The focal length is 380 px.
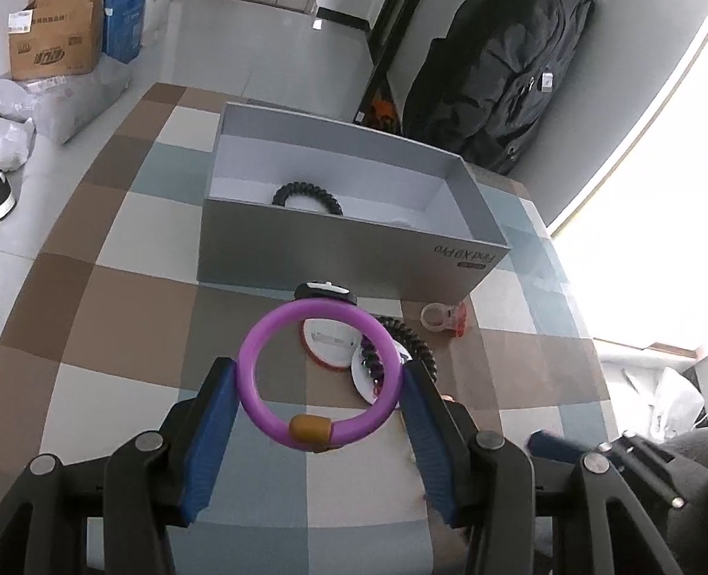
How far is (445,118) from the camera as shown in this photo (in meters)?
0.554

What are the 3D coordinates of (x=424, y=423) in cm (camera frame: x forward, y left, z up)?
(9.3, -1.9, -3.5)

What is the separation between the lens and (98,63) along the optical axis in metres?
0.749

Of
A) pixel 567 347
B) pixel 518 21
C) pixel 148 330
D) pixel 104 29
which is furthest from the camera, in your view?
pixel 104 29

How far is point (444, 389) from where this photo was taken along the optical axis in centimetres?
21.8

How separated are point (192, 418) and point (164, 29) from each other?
1792 mm

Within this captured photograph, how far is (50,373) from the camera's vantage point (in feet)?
0.437

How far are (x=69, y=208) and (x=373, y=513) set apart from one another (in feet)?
0.817

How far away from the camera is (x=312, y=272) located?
208mm

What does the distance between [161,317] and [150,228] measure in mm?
63

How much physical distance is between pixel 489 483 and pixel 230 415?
0.072m

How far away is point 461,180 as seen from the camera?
270 millimetres

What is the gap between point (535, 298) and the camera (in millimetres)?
306

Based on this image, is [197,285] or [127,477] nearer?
[127,477]

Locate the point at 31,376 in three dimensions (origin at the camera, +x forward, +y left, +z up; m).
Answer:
(0.127, 0.152, -0.045)

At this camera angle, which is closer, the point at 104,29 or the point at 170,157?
the point at 170,157

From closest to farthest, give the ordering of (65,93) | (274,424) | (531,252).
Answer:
(274,424)
(531,252)
(65,93)

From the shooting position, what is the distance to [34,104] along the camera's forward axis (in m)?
0.607

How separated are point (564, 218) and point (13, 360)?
2.039ft

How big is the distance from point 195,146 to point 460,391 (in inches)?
10.23

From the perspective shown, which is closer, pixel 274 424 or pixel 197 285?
pixel 274 424

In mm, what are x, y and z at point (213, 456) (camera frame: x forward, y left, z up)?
(80, 33, -41)

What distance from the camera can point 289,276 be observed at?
0.680ft
